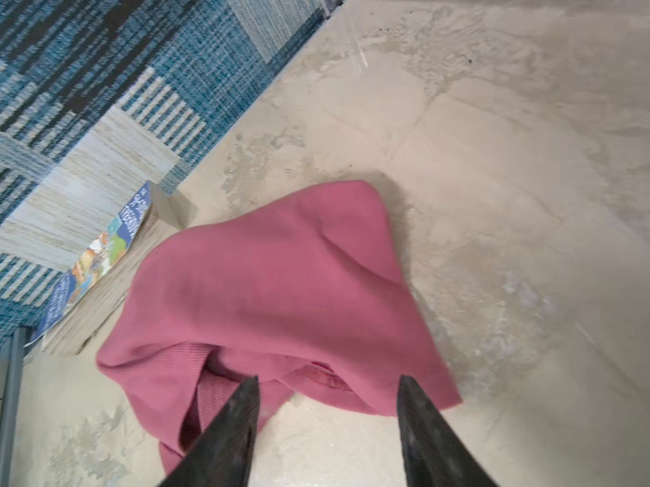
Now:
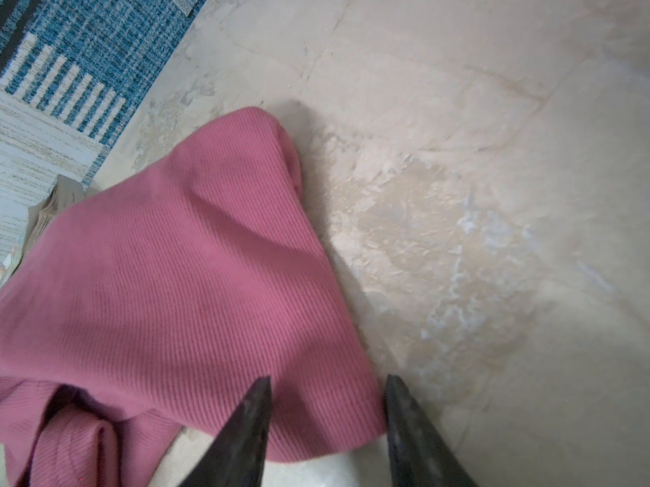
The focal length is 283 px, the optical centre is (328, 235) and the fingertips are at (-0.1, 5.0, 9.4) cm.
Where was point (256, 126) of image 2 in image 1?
[366, 196]
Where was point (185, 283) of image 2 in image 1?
[318, 296]
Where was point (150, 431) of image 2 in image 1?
[269, 394]
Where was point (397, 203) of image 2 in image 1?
[461, 265]
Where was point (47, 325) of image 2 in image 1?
[223, 311]
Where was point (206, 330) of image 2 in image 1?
[336, 329]
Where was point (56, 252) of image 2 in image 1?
[210, 258]
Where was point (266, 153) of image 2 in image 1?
[375, 217]
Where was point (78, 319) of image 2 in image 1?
[245, 309]
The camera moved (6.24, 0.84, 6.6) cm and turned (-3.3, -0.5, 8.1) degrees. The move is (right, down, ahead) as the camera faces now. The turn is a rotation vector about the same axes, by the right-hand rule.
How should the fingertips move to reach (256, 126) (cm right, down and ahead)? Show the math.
In image 1: (366, 196)
Lens distortion: small
With the camera's turn undone = (366, 196) rotated by (3.3, 0.5, -8.1) degrees = (362, 174)
Shift in x = 362 - 256 = 106 px
Pixels from centre = 362 - 328 = 34 px
Depth = (focal length * move right - pixels from centre * move ahead) / shift = (283 * 6.24 - 34 * 6.6) / 106 = (1765.92 - 224.4) / 106 = 1541.52 / 106 = 14.5 cm
Right of the camera: about -3.7 cm
Down from the camera: about -5.3 cm
Offset = (right, down, depth) - fingertips = (-3.7, -5.3, 14.5) - (-0.1, 5.0, 9.4) = (-3.6, -10.3, 5.1) cm
Would the fingertips close on that exact spot? no
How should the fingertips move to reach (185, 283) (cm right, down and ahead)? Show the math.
In image 1: (318, 296)
Lens distortion: small
With the camera's turn undone = (318, 296) rotated by (3.3, 0.5, -8.1) degrees = (328, 280)
Shift in x = 328 - 185 = 143 px
Pixels from centre = 328 - 328 = 0 px
Depth = (focal length * move right - pixels from centre * move ahead) / shift = (283 * 6.24 - 0 * 6.6) / 143 = (1765.92 - 0) / 143 = 1765.92 / 143 = 12.3 cm
Right of the camera = (x - centre x) * depth / focal length = (185 - 328) * 12.3 / 283 = -6.2 cm
Down from the camera = (y - centre y) * depth / focal length = (283 - 235) * 12.3 / 283 = 2.1 cm
Offset = (right, down, depth) - fingertips = (-6.2, 2.1, 12.3) - (-0.1, 5.0, 9.4) = (-6.1, -2.9, 2.9) cm
Would the fingertips close on that exact spot? no
